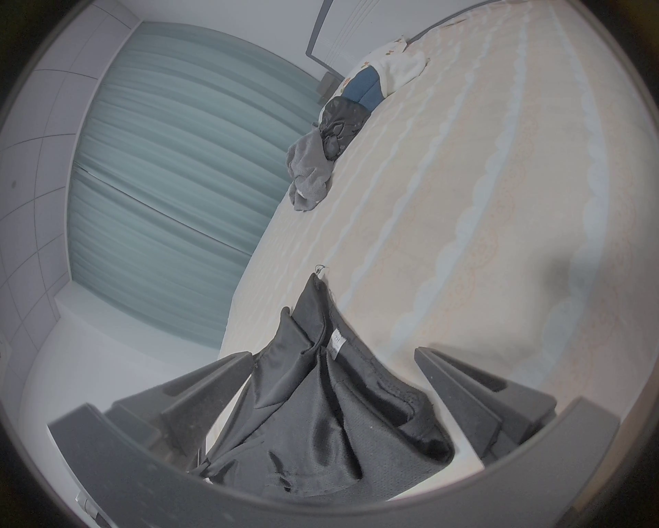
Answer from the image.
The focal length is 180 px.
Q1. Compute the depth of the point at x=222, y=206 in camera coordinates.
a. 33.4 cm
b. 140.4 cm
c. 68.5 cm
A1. b

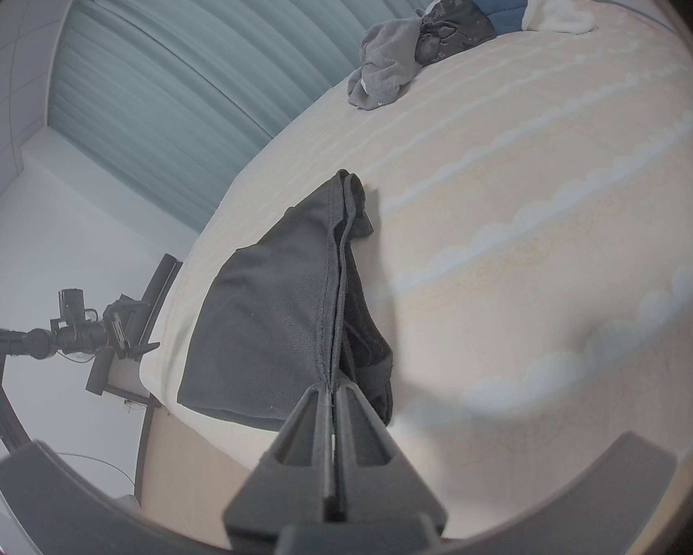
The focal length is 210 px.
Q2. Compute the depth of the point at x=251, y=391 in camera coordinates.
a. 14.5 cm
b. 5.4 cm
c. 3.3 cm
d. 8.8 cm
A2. a

